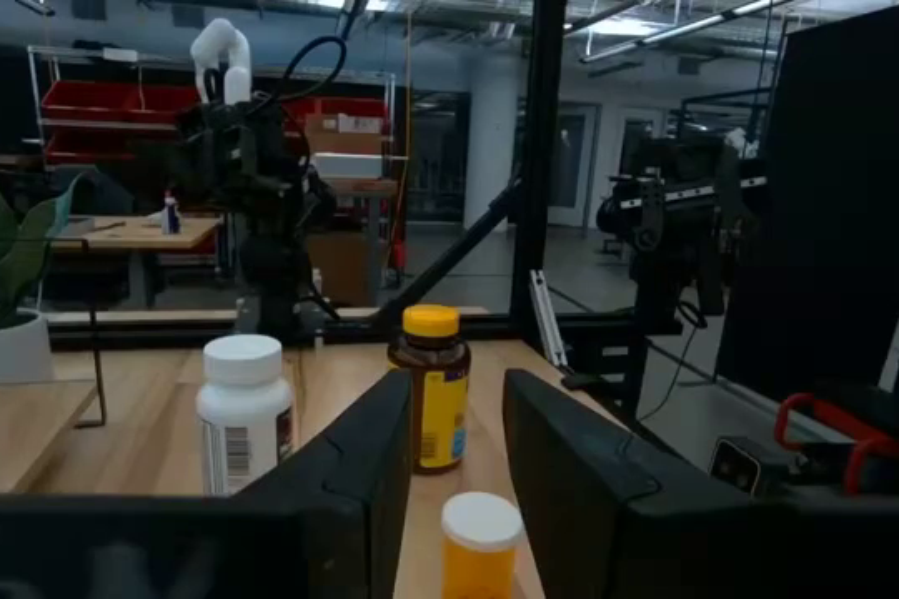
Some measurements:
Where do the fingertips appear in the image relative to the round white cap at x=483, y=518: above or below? above
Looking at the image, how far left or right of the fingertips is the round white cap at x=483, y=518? right by 25 millimetres
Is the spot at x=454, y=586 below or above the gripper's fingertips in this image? below
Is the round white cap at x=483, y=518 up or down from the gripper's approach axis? down
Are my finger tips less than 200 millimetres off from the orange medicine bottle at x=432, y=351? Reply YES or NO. NO
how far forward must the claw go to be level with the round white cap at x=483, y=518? 139 millimetres
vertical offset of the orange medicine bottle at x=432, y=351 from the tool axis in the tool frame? down by 131 millimetres
